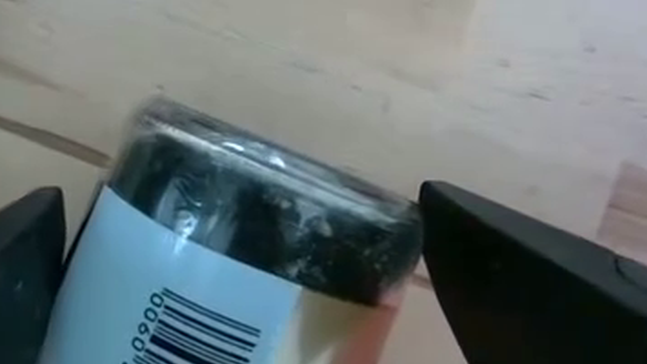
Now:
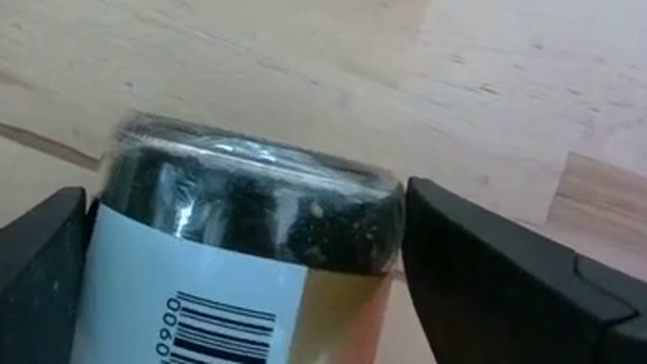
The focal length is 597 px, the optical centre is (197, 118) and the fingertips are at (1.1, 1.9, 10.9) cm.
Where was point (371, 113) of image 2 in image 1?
[409, 118]
